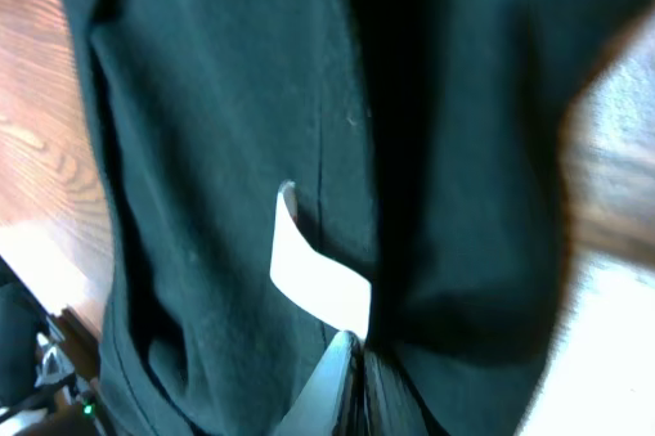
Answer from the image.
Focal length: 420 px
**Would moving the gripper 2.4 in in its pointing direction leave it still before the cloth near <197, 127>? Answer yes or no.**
yes

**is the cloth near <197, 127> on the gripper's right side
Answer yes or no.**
no

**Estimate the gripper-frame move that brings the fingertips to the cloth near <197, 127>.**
2.8 in to the left, 1.0 in up, 4.1 in forward

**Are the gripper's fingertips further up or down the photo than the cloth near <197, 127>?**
down

